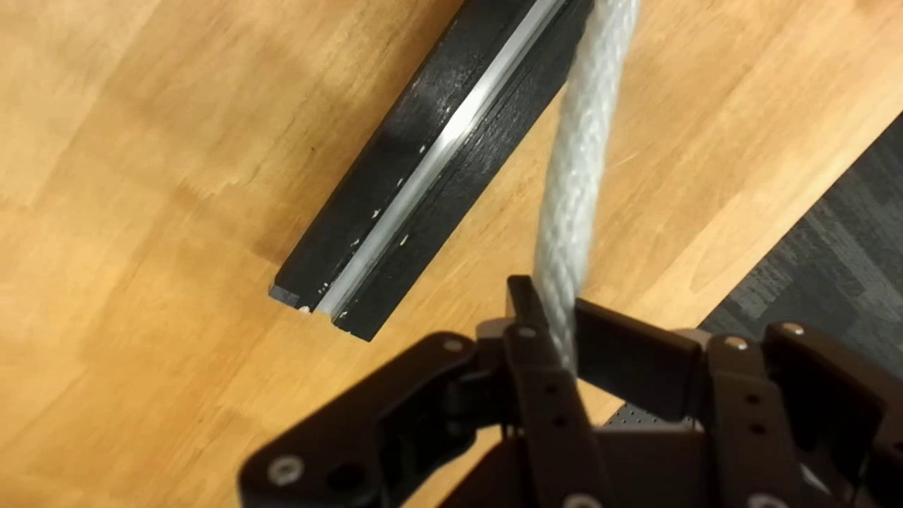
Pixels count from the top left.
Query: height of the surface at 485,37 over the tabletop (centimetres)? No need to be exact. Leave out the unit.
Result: 6
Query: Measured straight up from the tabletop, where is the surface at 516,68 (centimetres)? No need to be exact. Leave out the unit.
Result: 6
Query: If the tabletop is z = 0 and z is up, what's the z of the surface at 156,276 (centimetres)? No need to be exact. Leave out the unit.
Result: 0
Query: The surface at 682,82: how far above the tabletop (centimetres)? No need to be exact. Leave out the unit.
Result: 0
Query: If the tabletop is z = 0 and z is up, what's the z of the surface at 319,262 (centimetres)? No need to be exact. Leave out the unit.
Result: 6
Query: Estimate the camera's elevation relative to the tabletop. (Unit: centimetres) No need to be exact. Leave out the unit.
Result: 33
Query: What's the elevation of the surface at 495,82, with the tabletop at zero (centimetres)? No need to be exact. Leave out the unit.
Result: 6
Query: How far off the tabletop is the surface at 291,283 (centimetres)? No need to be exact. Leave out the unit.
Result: 6
